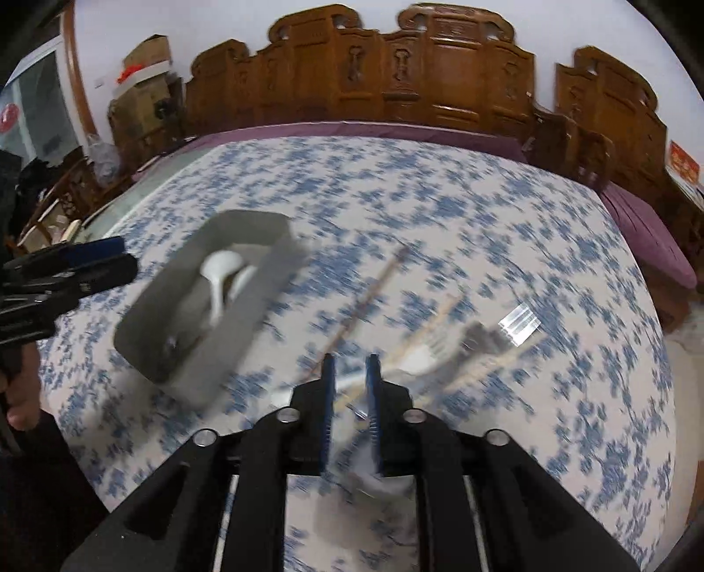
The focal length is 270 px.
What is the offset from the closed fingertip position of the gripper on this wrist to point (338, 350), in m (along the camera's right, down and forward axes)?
(-0.012, 0.009, 0.099)

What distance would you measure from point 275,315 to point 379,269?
0.383 feet

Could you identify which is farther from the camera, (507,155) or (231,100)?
(231,100)

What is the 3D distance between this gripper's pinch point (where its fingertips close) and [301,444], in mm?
63

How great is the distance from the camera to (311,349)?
0.231 metres

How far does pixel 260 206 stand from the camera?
1.307 feet

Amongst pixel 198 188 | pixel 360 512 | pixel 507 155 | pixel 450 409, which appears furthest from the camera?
pixel 507 155

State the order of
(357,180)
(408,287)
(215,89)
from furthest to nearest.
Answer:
(215,89)
(357,180)
(408,287)

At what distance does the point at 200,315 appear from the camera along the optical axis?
0.863 ft

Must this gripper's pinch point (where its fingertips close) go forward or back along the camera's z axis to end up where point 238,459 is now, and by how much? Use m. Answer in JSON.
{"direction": "back", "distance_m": 0.066}

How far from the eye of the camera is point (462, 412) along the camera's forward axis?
182 mm

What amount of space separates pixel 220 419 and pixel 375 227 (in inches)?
10.83

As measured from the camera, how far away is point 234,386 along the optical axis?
0.211 meters

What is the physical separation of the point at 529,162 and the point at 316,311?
986mm

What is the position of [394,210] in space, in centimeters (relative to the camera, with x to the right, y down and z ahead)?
(6.0, -11.9, 35.5)

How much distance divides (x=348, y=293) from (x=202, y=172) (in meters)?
0.570

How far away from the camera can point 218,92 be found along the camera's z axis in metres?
1.202

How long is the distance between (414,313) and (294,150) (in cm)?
51.2

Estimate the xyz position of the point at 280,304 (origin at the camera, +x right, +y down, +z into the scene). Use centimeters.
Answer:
(-7.1, 0.7, 26.6)

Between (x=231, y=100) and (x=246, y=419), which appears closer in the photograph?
(x=246, y=419)

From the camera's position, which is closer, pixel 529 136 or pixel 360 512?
pixel 360 512

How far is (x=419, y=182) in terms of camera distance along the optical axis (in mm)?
406

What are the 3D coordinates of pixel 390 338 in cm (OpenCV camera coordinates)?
(3.4, 3.6, 23.1)

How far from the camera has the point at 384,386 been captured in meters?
0.098

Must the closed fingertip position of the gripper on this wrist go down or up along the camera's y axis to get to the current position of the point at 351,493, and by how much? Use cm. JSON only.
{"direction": "down", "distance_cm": 10.0}

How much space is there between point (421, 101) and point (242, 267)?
1124 mm

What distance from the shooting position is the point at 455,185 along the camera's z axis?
396 millimetres
